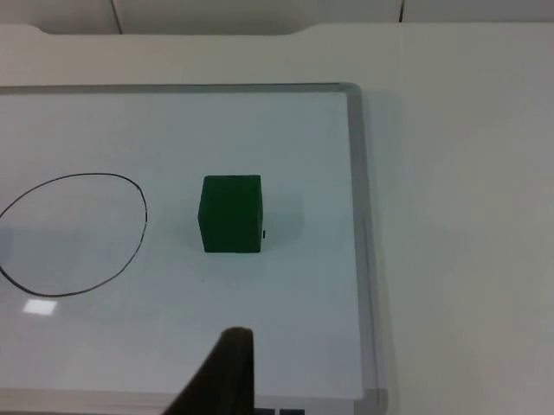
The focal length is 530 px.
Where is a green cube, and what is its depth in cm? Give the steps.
Pixel: (229, 211)
Edges: (230, 175), (230, 252)
Span in pixels = 252 − 175 = 77 px
True span ≈ 6.6 cm
Distance from the camera = focal length × true span / span in pixels = 530 × 6.6 / 77 = 45.4 cm
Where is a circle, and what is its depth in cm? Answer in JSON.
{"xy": [67, 231], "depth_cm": 48.9}
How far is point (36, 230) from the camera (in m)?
0.49
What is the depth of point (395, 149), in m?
0.54
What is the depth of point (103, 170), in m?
0.54
